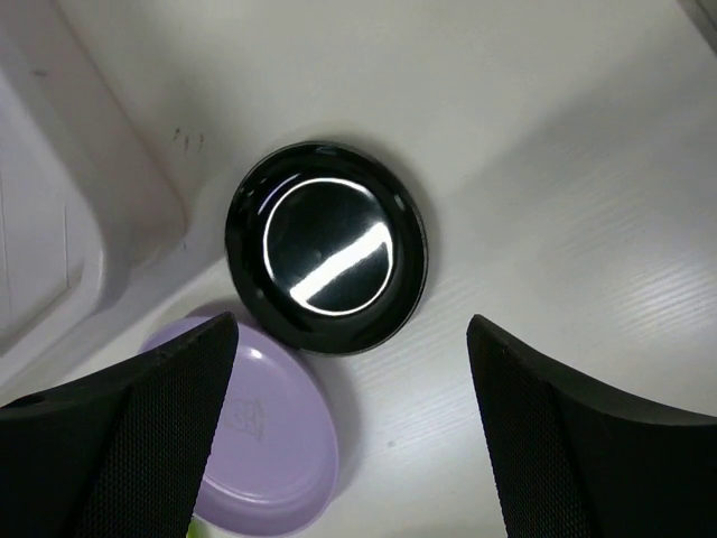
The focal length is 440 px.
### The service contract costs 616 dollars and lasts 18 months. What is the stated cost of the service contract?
The stated cost of the service contract is 616 dollars.

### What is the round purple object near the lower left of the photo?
A purple plate

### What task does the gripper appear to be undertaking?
The gripper appears to be positioning itself to pick up tableware from the table.

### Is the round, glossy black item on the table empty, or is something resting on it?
The round, glossy black item is empty.

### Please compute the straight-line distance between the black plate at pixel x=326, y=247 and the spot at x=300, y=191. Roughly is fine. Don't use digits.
four centimetres

